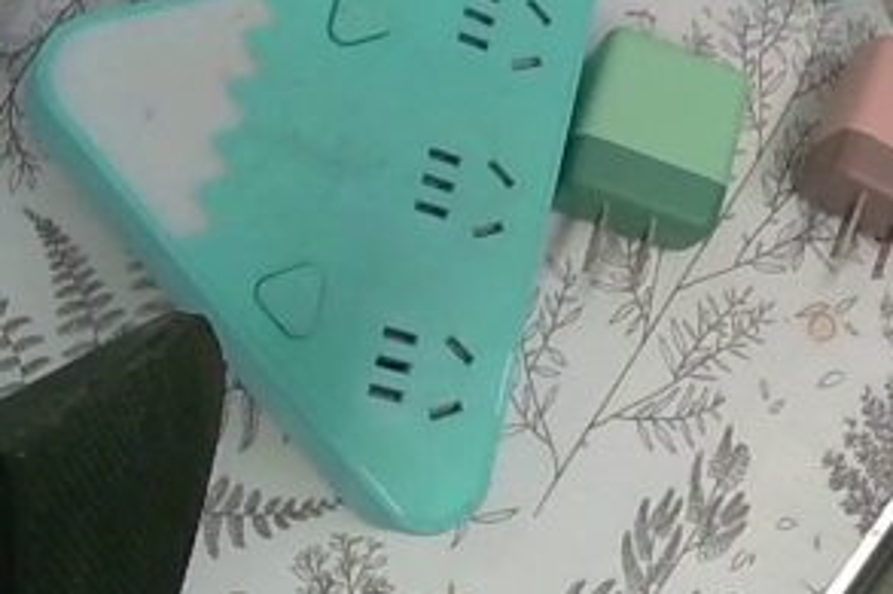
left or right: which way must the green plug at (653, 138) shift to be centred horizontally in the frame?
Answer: Left.
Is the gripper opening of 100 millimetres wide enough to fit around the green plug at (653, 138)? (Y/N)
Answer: Y.
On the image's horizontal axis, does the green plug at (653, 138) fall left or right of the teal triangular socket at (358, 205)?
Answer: Right.
